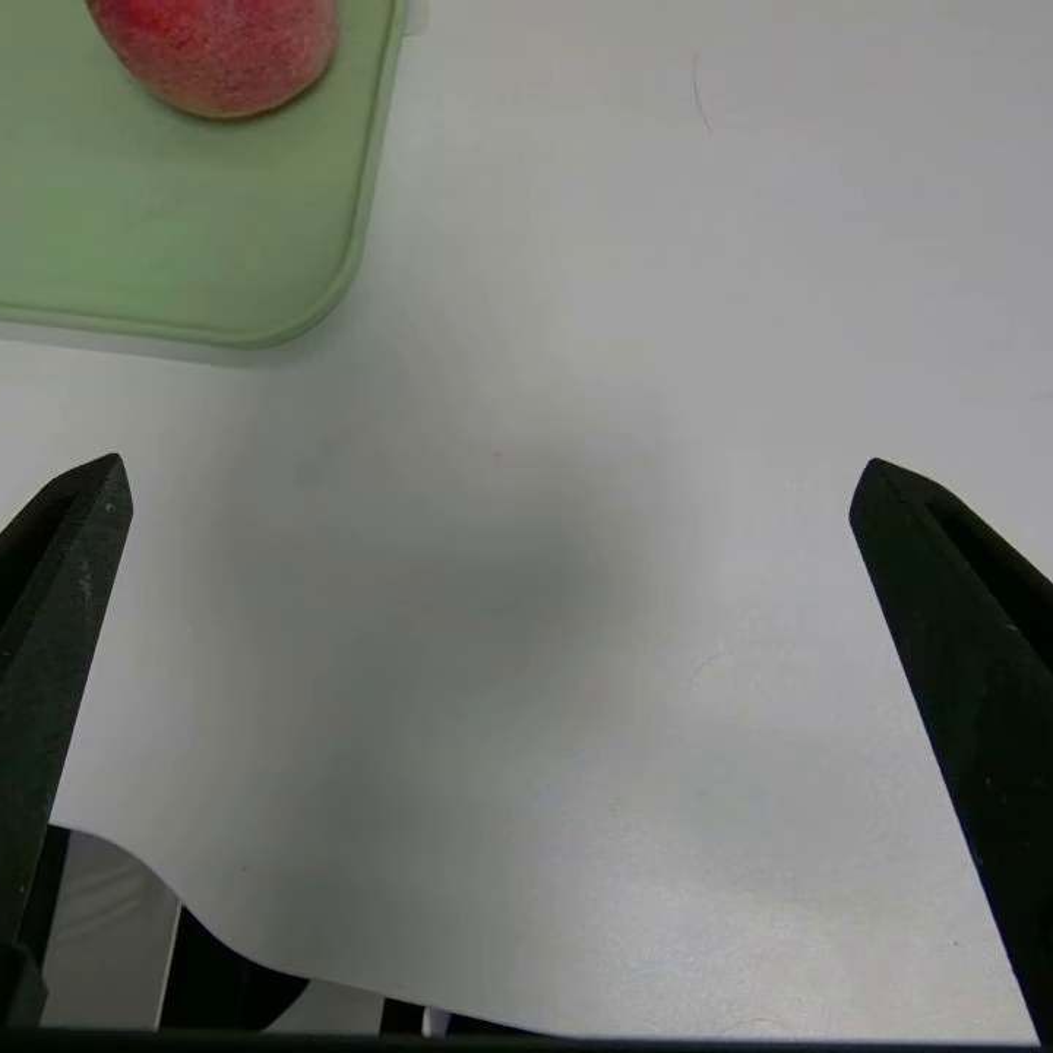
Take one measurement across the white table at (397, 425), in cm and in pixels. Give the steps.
Real size: about 26.7 cm
Opposite edges: (397, 68), (397, 995)
Size in the image = 995 - 68 = 927 px
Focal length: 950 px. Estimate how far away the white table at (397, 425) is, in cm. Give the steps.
Depth = focal length * real size / size in the image = 950 * 26.7 / 927 = 27.4 cm
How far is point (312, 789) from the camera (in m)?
0.261
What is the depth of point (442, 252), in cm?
27.8
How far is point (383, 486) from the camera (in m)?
0.270
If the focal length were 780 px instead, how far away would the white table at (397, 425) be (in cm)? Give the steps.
Depth = focal length * real size / size in the image = 780 * 26.7 / 927 = 22.5 cm
